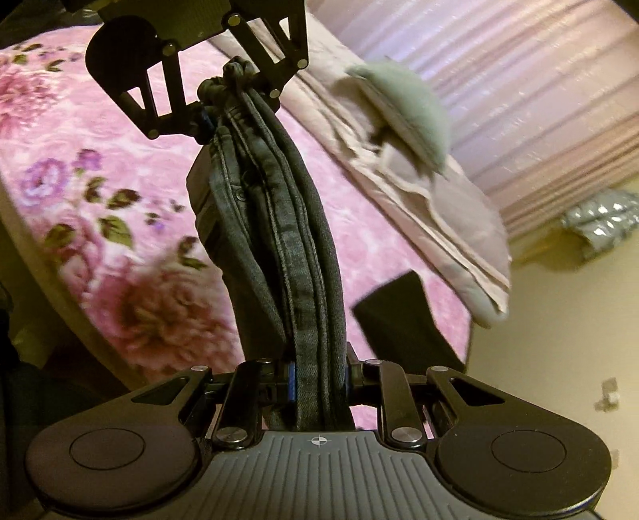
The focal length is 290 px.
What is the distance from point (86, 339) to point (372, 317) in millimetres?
538

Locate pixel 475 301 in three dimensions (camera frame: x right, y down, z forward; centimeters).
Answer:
(58.4, 7.7, 94.7)

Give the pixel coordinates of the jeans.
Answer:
[403,320]

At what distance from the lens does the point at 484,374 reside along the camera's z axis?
1607mm

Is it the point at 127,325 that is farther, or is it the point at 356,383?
the point at 127,325

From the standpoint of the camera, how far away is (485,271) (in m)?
0.91

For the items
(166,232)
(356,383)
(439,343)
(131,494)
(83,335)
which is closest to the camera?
(131,494)

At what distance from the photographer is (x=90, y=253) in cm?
34.3

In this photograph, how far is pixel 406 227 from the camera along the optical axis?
86.0cm

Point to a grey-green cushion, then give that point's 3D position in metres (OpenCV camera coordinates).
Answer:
(403,112), at (0.249, -0.459, 0.691)

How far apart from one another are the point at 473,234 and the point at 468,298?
22.9 cm

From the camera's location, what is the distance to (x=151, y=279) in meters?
0.39

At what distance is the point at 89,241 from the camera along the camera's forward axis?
0.34 m

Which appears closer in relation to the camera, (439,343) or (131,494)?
(131,494)

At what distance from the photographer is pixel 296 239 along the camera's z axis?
4.12 inches

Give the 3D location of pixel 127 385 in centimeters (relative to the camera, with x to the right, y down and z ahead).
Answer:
(-25.5, 14.6, 32.8)

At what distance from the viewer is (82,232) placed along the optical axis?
0.34m

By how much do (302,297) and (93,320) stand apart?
37.4cm

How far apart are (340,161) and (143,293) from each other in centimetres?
64.6
